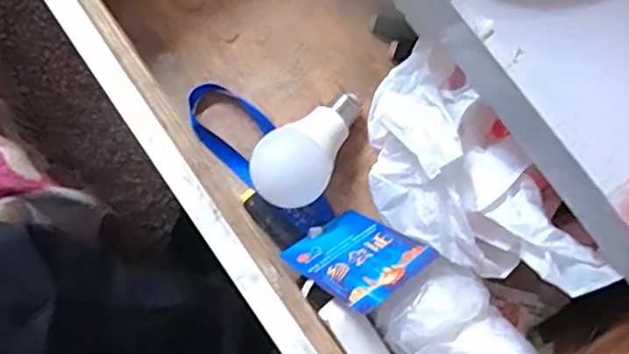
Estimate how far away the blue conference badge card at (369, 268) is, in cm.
41.5
